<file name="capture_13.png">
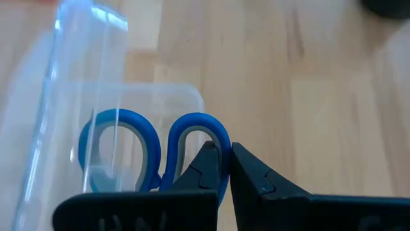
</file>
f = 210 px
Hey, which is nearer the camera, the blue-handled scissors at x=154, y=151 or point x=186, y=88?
The blue-handled scissors at x=154, y=151

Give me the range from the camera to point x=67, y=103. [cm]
About 19.3 cm

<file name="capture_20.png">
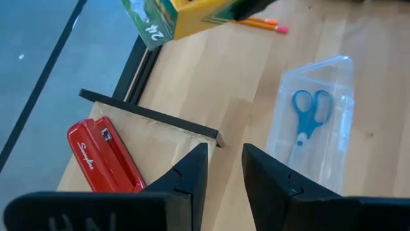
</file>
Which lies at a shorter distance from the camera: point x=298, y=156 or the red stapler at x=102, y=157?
The red stapler at x=102, y=157

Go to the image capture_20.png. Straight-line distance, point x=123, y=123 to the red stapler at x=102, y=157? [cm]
About 7.2 cm

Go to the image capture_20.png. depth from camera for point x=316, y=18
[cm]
About 46.3 cm

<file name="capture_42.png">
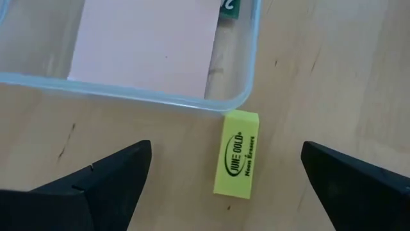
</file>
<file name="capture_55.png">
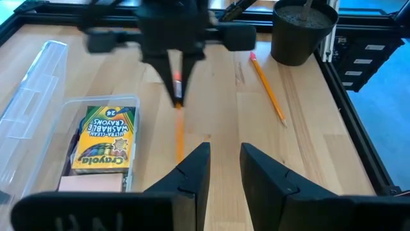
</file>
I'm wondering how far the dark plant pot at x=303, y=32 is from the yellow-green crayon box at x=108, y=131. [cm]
About 36.5 cm

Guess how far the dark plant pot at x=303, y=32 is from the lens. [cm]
About 36.8 cm

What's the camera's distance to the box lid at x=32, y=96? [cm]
About 19.2 cm

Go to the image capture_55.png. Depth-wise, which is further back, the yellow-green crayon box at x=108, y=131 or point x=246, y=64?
Point x=246, y=64

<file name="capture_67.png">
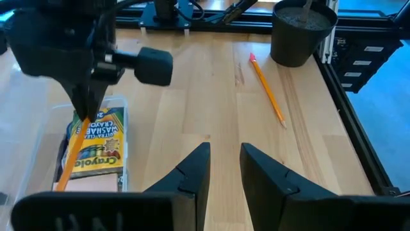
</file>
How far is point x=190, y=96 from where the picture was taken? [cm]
About 39.1 cm

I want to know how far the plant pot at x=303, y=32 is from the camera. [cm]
About 36.7 cm

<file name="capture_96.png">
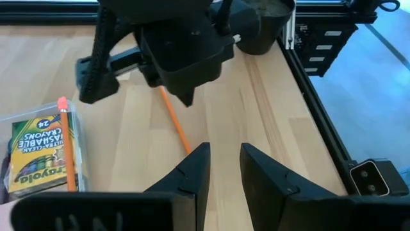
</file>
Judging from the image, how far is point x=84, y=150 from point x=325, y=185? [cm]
About 34.9 cm

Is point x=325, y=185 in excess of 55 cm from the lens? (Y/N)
N

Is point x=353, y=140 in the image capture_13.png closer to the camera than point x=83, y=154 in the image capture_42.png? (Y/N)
N

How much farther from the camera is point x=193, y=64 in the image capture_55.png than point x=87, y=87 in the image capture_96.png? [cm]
7.2 cm

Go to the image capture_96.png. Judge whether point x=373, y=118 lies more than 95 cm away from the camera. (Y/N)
Y

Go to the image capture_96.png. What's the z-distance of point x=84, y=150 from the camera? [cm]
About 29.5 cm

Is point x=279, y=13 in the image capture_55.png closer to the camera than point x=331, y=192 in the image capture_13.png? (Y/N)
N

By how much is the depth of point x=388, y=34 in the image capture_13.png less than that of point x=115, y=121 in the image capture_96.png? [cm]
9.6 cm

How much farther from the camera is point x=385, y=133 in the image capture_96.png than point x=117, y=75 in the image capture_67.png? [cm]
110.7 cm

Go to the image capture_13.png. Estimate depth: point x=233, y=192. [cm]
About 8.8 cm

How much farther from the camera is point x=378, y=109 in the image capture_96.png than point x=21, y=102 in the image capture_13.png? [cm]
125.5 cm

